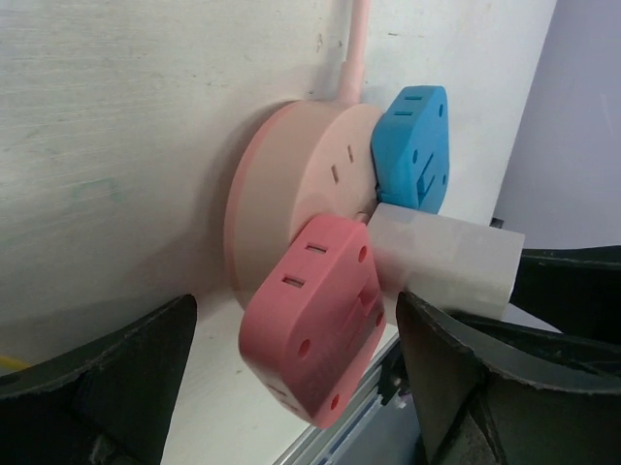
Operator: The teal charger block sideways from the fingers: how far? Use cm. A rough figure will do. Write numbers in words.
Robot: right four centimetres
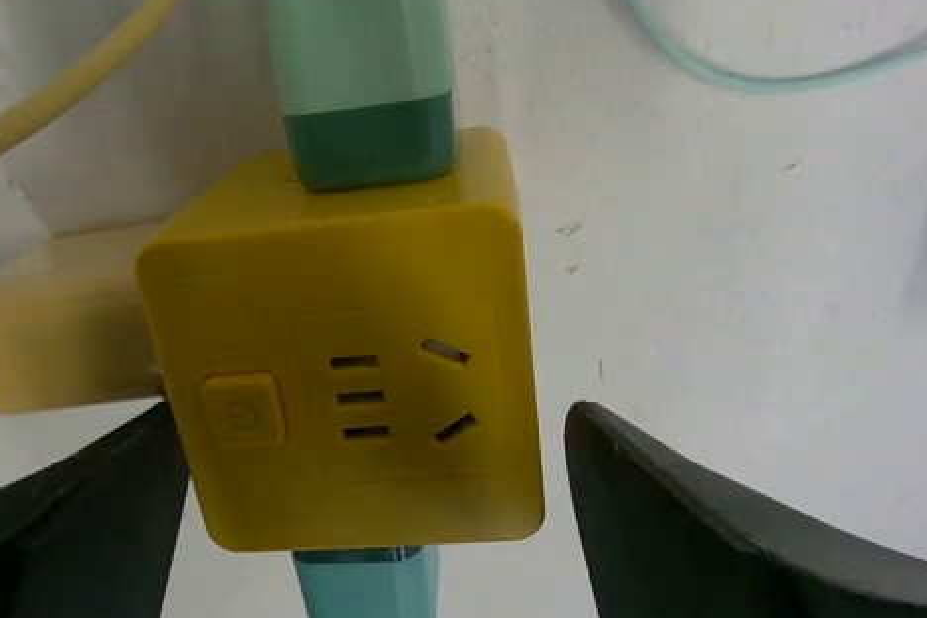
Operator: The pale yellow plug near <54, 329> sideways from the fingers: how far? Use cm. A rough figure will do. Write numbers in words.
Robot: left six centimetres
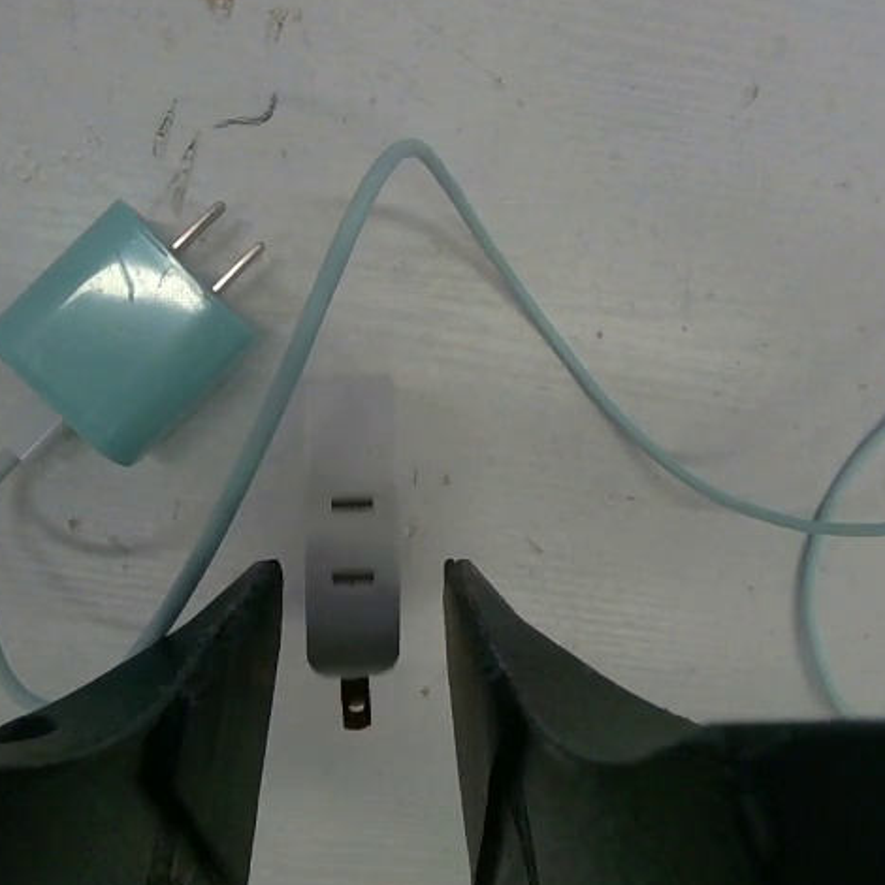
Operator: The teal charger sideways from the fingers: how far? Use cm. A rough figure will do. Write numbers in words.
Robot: left five centimetres
